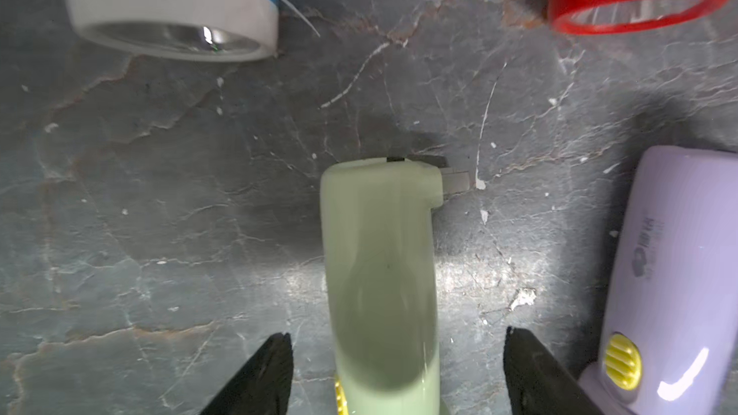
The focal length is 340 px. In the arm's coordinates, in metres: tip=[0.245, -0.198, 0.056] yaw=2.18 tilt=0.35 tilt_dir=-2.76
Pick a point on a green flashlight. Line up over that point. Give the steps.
Green flashlight: at (382, 272)
Going straight down, the gripper lands at: (398, 343)
Error right in the image ≈ -0.004 m
Error up in the image ≈ 0.020 m
Image right, in the arm's axes = (cos(yaw), sin(yaw)) = (cos(2.18), sin(2.18)) = (-0.572, 0.820)
Image up, in the arm's axes = (-sin(yaw), cos(yaw)) = (-0.820, -0.572)
Move = error right × image right + error up × image up = -0.004 × (-0.572, 0.820) + 0.020 × (-0.820, -0.572) = (-0.014, -0.015) m
Goal = tip + move = (0.245, -0.198) + (-0.014, -0.015) = (0.231, -0.213) m
Length of the move = √((-0.014)² + (-0.015)²) = 0.021 m
Lined up before the move (within 0.02 m)? 0.021 ≥ 0.02, so no
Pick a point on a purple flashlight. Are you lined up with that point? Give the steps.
Purple flashlight: at (689, 294)
Going straight down, the gripper lands at: (398, 343)
Error right in the image ≈ 0.092 m
Error up in the image ≈ 0.010 m
Image right, in the arm's axes = (cos(yaw), sin(yaw)) = (cos(2.18), sin(2.18)) = (-0.572, 0.820)
Image up, in the arm's axes = (-sin(yaw), cos(yaw)) = (-0.820, -0.572)
Move = error right × image right + error up × image up = 0.092 × (-0.572, 0.820) + 0.010 × (-0.820, -0.572) = (-0.061, 0.070) m
Goal = tip + move = (0.245, -0.198) + (-0.061, 0.070) = (0.184, -0.128) m
Length of the move = √((-0.061)² + 0.070²) = 0.093 m
Lined up (within 0.02 m)? 0.093 ≥ 0.02, so no
